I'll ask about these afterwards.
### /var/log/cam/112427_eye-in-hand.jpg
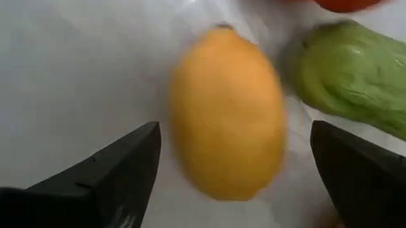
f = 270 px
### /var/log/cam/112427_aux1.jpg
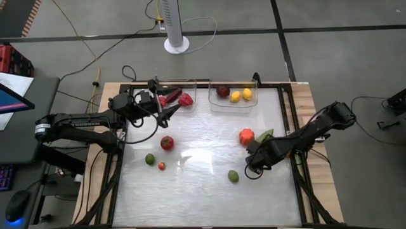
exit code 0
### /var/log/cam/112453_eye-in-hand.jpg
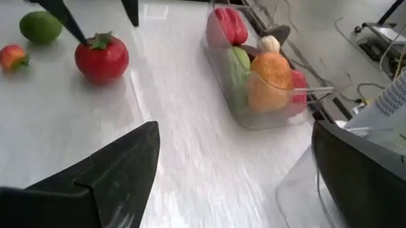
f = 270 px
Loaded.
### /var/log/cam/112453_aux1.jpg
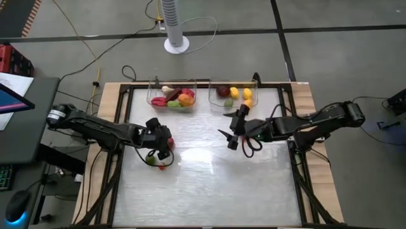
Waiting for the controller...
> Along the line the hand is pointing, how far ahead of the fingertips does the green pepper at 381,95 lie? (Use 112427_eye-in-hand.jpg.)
0.6 in
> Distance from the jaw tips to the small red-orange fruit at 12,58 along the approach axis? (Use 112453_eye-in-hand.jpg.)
9.6 in
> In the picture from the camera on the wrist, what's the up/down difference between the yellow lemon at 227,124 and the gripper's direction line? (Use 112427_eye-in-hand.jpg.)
0.3 in up
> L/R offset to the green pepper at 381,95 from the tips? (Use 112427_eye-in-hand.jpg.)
2.6 in to the right
